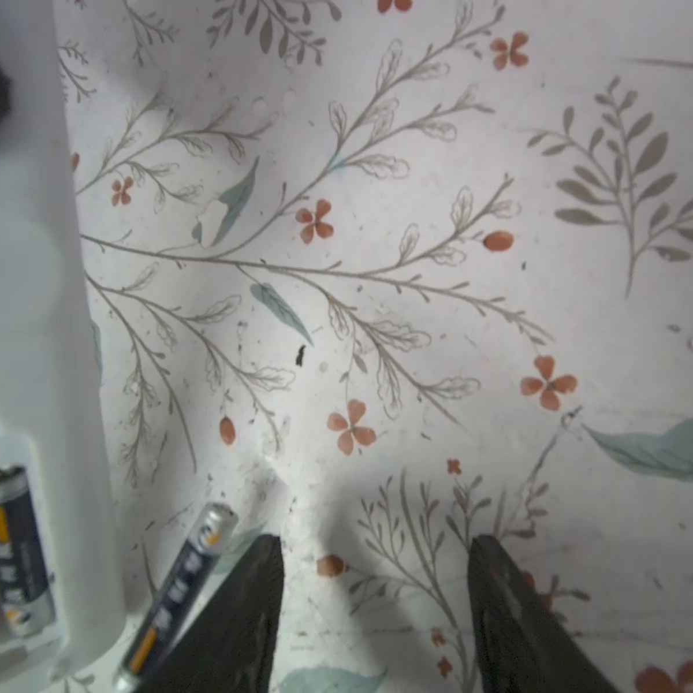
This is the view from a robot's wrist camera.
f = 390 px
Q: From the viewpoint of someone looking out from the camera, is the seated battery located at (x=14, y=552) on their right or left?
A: left
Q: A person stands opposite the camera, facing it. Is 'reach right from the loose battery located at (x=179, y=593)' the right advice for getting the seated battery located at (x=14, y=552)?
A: yes
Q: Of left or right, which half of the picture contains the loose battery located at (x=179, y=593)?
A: left
